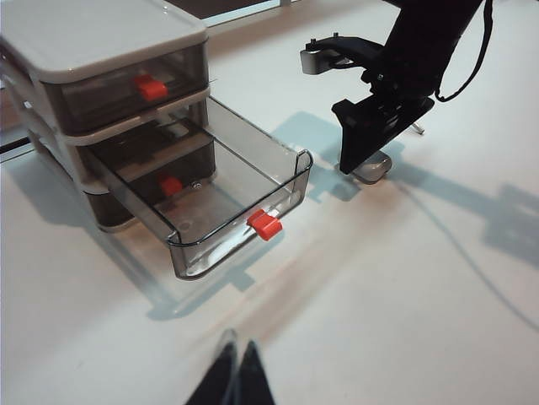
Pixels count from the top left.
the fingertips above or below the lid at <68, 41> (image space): below
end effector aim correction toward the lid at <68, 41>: 14.0 centimetres left; 4.8 centimetres up
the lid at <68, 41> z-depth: 27.1 centimetres
